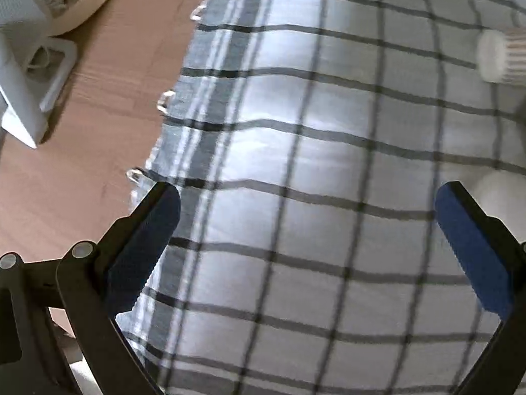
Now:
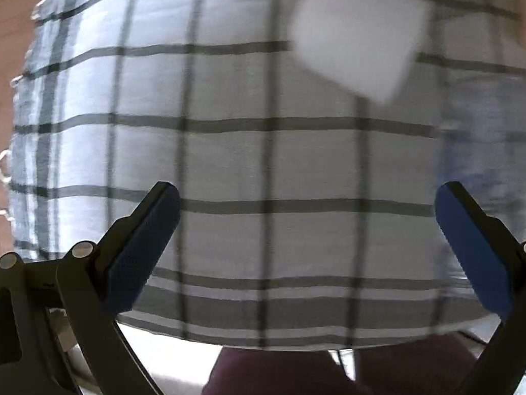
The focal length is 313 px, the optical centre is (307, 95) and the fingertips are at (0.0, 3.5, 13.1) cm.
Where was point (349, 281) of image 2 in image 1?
[449, 387]
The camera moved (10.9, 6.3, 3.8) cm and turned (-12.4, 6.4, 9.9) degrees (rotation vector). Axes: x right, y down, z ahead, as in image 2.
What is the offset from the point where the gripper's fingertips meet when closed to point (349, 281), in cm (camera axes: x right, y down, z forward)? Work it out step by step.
In image 1: (449, 387)
Lens distortion: too large to triangulate
Depth by eye: about 17.7 cm
Right of the camera: about 2.7 cm
Down from the camera: about 12.1 cm
Offset = (right, down, depth) - fingertips = (2.7, 12.1, 17.7) - (0.0, 3.5, 13.1) = (2.7, 8.6, 4.6) cm
Between the fingers? no
